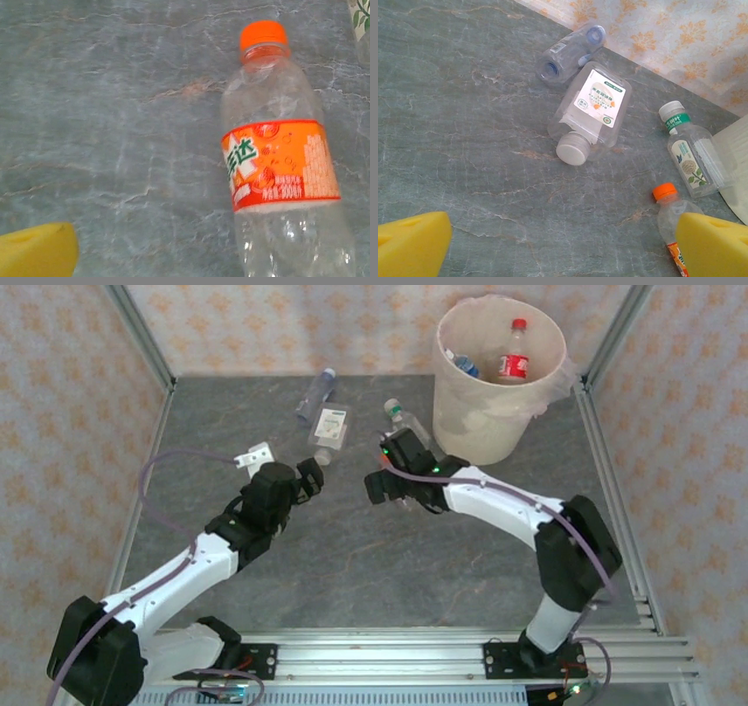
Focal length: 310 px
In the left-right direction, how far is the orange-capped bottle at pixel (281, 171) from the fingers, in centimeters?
right by 2.5
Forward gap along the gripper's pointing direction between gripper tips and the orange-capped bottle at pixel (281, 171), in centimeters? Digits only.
5.3
